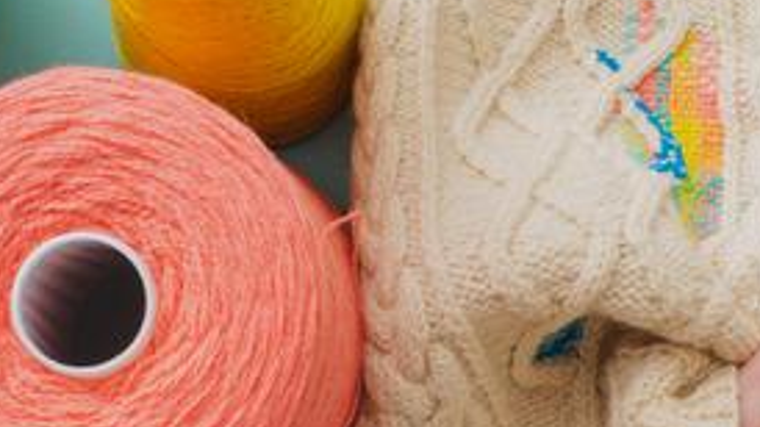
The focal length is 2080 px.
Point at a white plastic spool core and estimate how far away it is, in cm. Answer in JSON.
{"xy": [84, 303], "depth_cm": 66.5}
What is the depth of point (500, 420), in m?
0.73
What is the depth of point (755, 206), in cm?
73.5
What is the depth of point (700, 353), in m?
0.72
